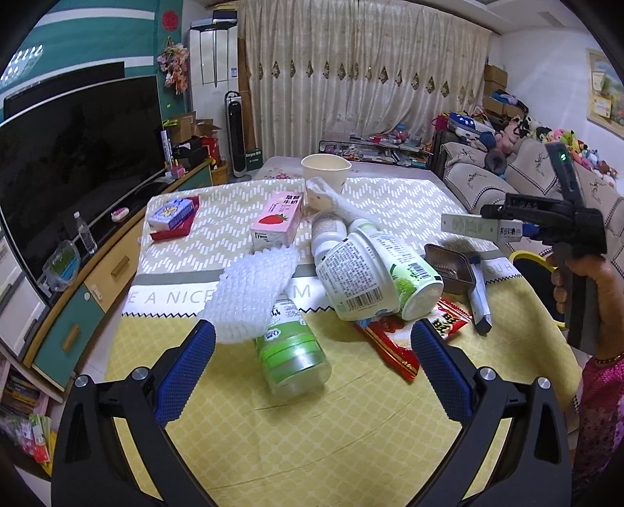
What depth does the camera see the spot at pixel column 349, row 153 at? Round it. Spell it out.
two hundred thirty-nine centimetres
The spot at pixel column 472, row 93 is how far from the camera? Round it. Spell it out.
one hundred eighty-five centimetres
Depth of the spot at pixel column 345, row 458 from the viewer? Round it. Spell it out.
thirteen centimetres
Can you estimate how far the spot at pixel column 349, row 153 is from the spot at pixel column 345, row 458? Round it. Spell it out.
two hundred sixty-two centimetres
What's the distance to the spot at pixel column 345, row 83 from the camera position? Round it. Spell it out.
two hundred twenty centimetres
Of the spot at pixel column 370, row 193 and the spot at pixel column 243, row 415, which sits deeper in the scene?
the spot at pixel column 370, row 193
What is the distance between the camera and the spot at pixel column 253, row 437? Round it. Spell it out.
fifteen centimetres
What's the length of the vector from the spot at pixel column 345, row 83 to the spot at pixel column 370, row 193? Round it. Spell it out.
two hundred fifty-seven centimetres
